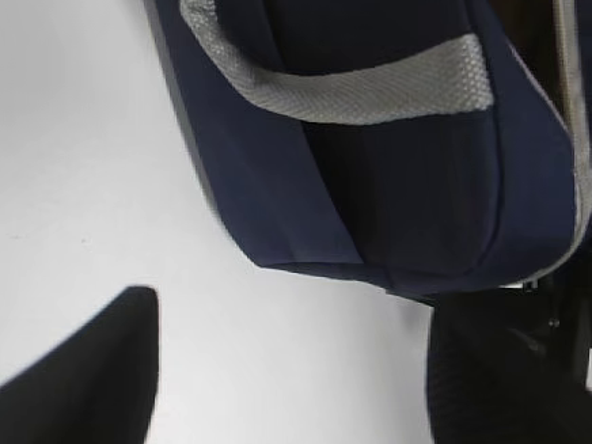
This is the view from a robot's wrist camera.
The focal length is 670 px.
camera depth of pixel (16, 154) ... 33.9 cm
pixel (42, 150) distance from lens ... 34.3 cm
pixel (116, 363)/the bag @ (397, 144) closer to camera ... pixel (116, 363)
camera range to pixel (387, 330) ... 41.9 cm
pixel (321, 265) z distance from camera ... 27.9 cm
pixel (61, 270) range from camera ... 34.9 cm
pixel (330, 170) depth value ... 23.6 cm
